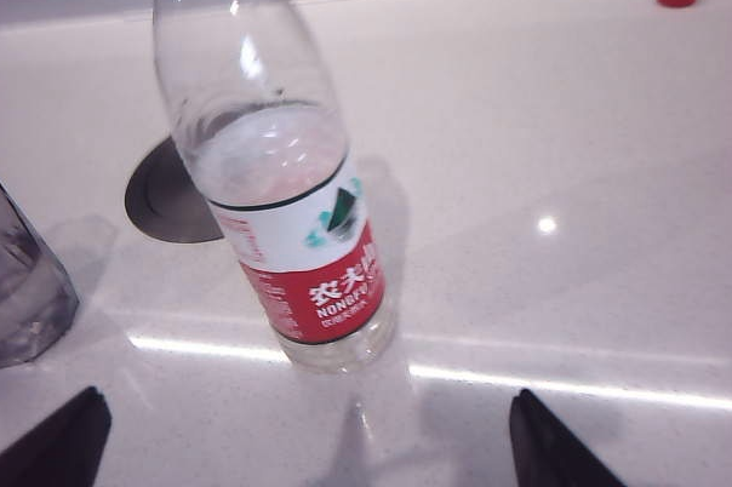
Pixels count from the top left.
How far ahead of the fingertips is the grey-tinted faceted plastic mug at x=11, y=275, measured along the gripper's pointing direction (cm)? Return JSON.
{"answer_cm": 17.6}

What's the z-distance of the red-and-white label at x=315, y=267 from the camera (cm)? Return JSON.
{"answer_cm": 22.7}

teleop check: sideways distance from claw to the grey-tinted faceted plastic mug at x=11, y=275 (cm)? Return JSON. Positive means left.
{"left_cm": 19.3}

